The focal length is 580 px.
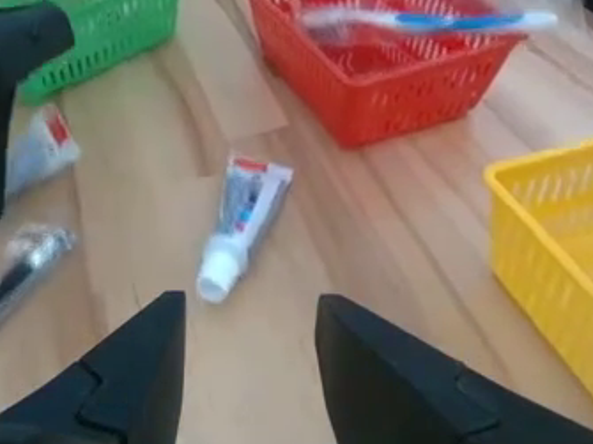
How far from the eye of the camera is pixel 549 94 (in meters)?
0.383

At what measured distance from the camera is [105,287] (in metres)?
0.272

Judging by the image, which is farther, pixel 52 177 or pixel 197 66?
pixel 197 66

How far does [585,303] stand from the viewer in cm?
21.7

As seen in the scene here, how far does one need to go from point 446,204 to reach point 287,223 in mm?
84

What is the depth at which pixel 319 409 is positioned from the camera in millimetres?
235

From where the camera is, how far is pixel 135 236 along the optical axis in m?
0.295

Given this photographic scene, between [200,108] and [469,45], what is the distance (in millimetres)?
165

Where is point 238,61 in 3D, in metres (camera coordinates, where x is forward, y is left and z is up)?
(0.408, 0.043, 0.115)

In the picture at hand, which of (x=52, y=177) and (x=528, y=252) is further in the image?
(x=52, y=177)

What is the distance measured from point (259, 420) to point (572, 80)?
30.2 cm

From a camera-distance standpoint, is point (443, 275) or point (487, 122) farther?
point (487, 122)

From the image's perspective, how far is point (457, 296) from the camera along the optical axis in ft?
0.905

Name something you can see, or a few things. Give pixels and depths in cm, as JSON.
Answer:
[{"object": "red-and-white tube", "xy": [239, 222], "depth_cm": 27.9}, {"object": "toothbrush", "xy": [443, 23], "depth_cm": 34.1}]

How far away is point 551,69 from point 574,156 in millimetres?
165

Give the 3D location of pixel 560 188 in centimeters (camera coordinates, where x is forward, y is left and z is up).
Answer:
(27.1, -11.4, 1.5)

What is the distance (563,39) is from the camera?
0.428m

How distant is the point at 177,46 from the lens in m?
0.422
